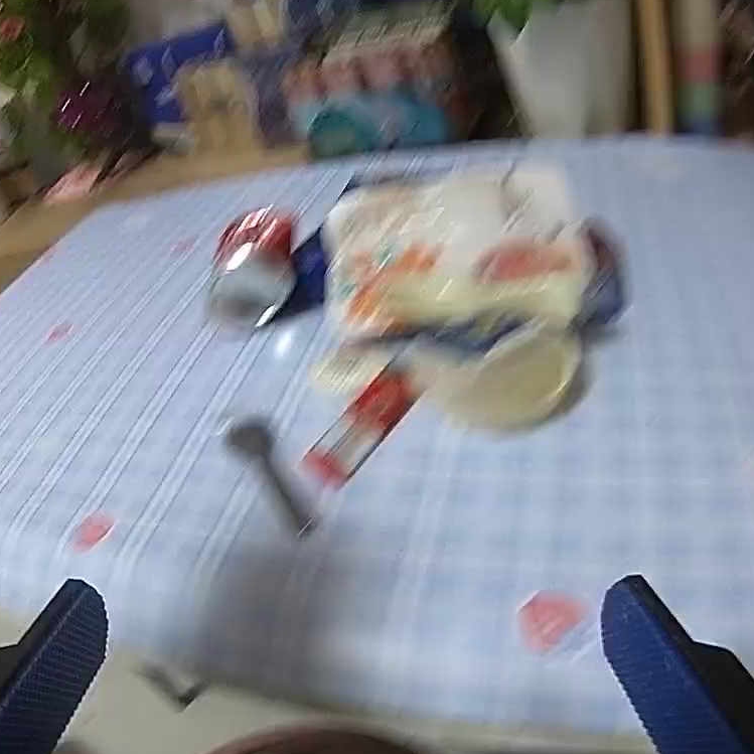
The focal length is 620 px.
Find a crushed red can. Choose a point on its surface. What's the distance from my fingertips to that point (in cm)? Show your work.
Where the fingertips would meet: at (362, 585), depth ≈ 12.9 cm
Crushed red can: at (252, 279), depth ≈ 41.8 cm
Forward = object depth − fingertip depth = 41.8 − 12.9 = 28.9 cm
Right of the fingertips ≈ -7.3 cm
Down from the fingertips ≈ -12.9 cm
Distance = √(forward² + right² + down²) = √(28.9² + (-7.3)² + (-12.9)²) = 32.5 cm
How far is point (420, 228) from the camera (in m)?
0.393
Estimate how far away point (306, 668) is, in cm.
25.2
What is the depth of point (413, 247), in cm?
39.0
